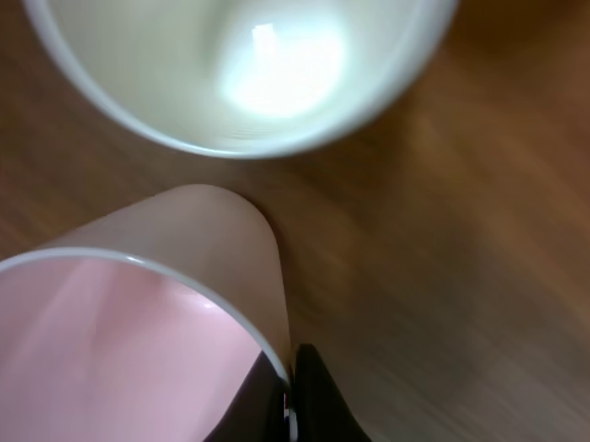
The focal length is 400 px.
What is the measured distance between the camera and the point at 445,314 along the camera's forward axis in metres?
0.17

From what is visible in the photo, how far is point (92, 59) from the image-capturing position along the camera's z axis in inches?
3.21

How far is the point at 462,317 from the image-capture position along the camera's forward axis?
171 mm

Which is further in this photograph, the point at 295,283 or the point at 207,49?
the point at 295,283

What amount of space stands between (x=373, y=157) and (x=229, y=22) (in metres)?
0.07

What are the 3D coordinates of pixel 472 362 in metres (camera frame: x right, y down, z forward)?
(0.078, 0.063, 0.175)

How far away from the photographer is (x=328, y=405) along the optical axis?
64 millimetres

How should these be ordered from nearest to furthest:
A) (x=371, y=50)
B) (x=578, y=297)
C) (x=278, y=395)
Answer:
(x=278, y=395) → (x=371, y=50) → (x=578, y=297)

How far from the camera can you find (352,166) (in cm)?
15.9

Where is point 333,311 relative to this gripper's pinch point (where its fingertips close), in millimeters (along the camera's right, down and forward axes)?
(18, 5, 78)

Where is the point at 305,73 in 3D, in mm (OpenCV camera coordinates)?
(4, -56, 150)

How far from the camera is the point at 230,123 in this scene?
0.505 feet

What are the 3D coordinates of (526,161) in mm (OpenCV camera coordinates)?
(90, -23, 155)

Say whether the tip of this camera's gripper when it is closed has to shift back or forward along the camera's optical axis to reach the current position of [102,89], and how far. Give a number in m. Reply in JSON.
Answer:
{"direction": "back", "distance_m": 0.018}

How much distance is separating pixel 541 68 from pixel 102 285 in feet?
0.57

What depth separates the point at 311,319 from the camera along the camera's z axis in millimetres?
174

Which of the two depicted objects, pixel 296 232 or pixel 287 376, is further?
pixel 296 232

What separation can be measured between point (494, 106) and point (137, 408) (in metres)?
0.16

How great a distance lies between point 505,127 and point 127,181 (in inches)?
5.99

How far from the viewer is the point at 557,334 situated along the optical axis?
6.70 inches

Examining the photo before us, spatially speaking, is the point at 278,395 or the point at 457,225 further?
the point at 457,225

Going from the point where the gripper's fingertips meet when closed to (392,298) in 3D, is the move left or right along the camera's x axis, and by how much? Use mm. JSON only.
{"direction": "right", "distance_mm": 43}

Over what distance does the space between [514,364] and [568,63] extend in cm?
12.4

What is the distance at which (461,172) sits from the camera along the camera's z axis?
0.515 feet

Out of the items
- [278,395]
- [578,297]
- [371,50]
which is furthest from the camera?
[578,297]

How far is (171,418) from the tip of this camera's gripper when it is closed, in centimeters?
5.3

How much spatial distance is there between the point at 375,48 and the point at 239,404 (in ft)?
0.42
